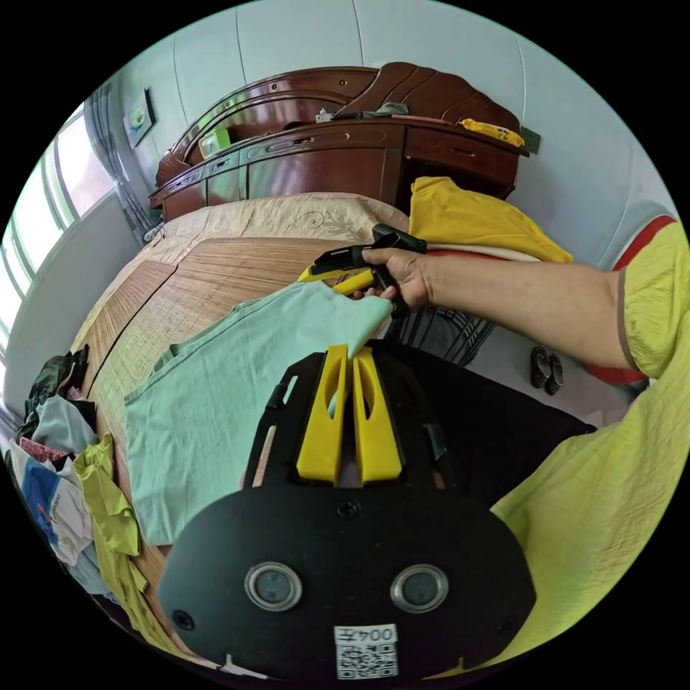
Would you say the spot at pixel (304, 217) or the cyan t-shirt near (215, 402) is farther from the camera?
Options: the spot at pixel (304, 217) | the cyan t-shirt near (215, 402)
the spot at pixel (304, 217)
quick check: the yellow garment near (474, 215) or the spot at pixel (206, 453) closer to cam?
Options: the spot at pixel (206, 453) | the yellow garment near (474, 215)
the spot at pixel (206, 453)
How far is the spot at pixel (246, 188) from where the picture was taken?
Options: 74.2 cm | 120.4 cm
120.4 cm
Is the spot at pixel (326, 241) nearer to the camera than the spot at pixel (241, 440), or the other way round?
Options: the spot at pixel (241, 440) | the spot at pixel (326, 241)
the spot at pixel (241, 440)
